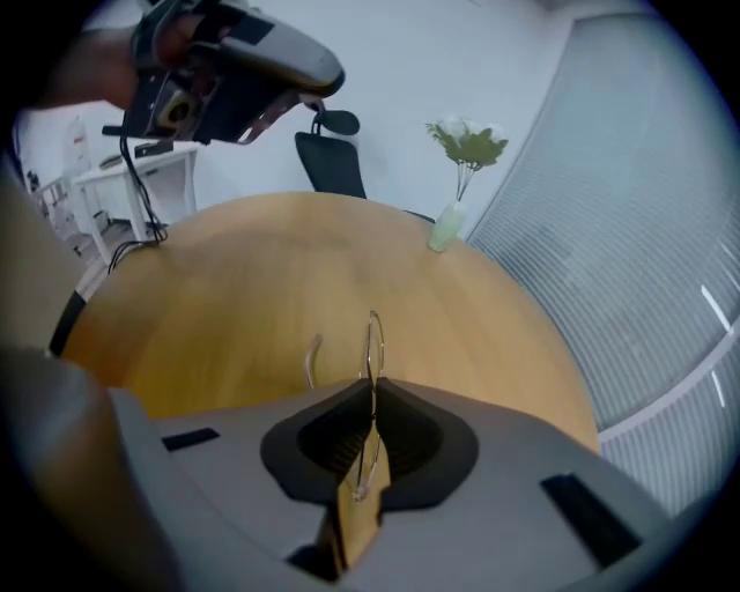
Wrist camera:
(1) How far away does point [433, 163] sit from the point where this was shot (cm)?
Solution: 87.6 cm
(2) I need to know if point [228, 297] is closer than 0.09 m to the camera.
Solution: No
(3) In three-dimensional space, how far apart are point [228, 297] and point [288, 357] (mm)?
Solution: 95 mm
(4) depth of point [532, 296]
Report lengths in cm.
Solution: 56.3 cm
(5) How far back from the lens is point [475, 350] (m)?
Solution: 0.219 m
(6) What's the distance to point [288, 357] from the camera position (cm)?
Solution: 14.0 cm
